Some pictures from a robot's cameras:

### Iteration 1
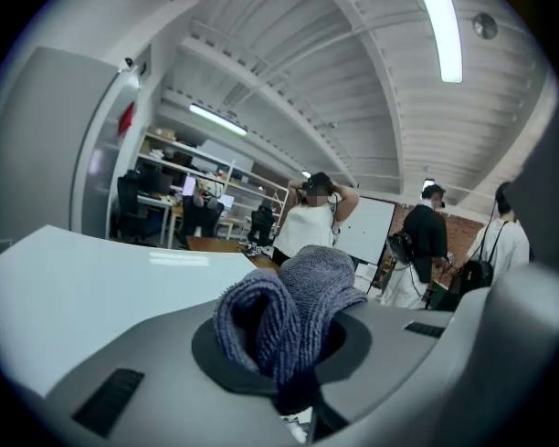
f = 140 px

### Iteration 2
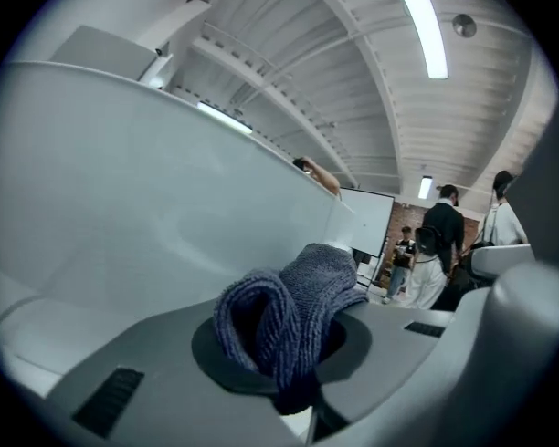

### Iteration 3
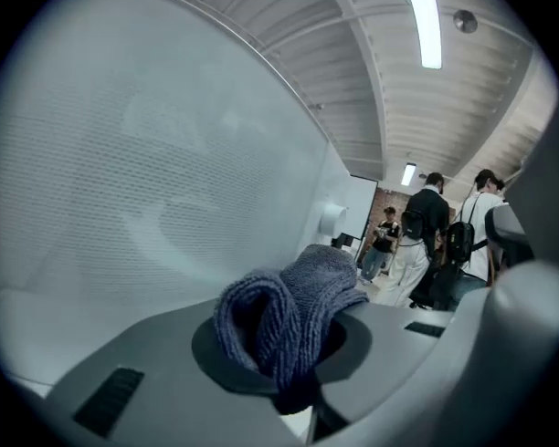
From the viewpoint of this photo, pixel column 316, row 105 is two hundred six centimetres away.
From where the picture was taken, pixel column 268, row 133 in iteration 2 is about three hundred twenty-eight centimetres away.
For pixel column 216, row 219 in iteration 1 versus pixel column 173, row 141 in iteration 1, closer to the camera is pixel column 216, row 219 in iteration 1.
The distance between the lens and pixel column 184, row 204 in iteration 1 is one hundred fifty-two centimetres.
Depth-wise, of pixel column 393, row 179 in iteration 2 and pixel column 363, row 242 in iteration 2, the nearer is pixel column 363, row 242 in iteration 2.
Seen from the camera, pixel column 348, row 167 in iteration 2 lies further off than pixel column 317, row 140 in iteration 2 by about one hundred six centimetres.
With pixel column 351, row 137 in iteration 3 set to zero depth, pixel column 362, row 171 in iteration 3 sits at one hundred fifty-seven centimetres.
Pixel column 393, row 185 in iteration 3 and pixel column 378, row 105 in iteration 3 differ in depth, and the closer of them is pixel column 378, row 105 in iteration 3.
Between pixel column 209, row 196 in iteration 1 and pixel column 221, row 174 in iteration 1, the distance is one hundred eighty-two centimetres.
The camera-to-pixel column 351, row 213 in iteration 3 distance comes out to one hundred ninety-four centimetres.
